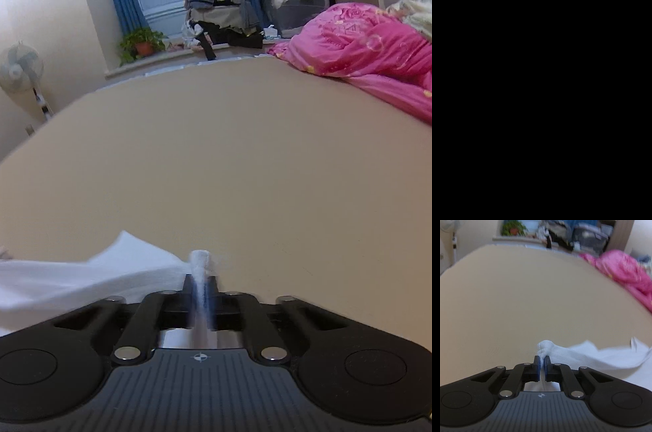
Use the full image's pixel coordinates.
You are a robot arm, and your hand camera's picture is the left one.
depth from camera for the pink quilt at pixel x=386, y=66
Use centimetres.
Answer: Looks like 53.0 centimetres.
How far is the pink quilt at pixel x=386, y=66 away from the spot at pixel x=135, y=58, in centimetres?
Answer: approx 207.3 centimetres
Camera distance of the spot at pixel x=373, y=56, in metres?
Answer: Somewhere near 0.549 metres.
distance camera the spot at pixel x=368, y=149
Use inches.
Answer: Roughly 14.4 inches from the viewpoint.
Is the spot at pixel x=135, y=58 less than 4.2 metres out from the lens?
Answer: Yes.
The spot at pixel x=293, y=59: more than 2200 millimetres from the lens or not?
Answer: No.
